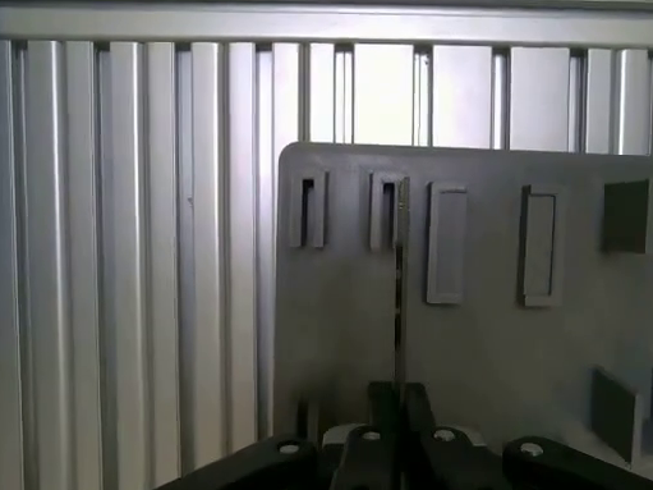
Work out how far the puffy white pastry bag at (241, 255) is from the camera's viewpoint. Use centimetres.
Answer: There isn't a puffy white pastry bag in this view.
Give the pixel coordinates of a narrow slotted holder.
Answer: (389, 210)
Give the pixel coordinates of the flat grey plastic fixture plate.
Answer: (486, 352)
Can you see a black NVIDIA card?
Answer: no
